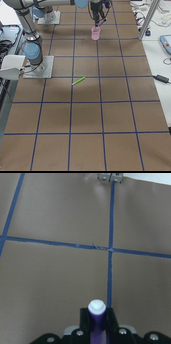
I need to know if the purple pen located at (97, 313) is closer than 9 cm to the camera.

no

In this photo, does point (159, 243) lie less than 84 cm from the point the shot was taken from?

yes

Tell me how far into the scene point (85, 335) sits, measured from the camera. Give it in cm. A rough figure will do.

11

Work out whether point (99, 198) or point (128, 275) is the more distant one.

point (99, 198)

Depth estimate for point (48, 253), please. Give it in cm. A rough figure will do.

37

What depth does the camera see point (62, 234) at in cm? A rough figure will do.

39

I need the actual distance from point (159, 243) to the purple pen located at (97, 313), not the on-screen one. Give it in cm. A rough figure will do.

34

